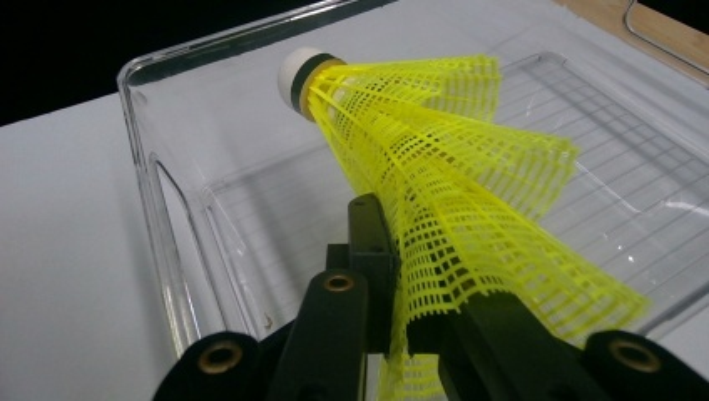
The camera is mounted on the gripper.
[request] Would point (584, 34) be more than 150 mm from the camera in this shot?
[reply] Yes.
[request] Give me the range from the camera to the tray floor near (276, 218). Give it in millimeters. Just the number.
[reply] 185
